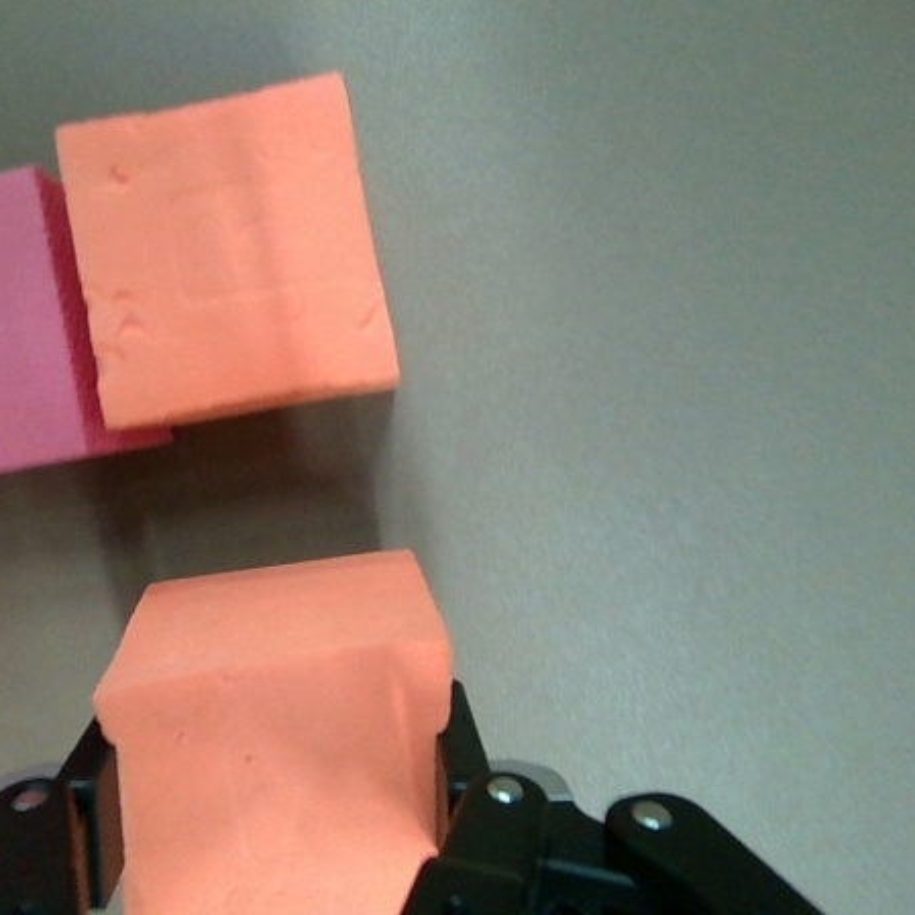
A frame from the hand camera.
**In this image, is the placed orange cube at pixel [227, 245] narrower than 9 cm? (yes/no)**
yes

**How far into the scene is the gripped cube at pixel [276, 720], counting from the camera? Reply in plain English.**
Close to 13.0 cm.

